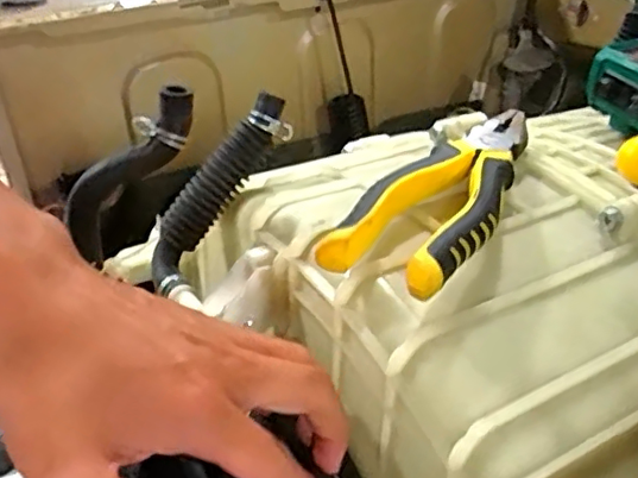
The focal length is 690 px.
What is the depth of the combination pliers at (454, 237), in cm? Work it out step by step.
Opposite edges: (498, 114), (344, 272)
Actual size across the view ≈ 10.8 cm
Size in the image = sqrt((498 - 344)^2 + (272 - 114)^2) = 221 px
Distance from the camera = focal length * actual size / size in the image = 690 * 10.8 / 221 = 33.7 cm
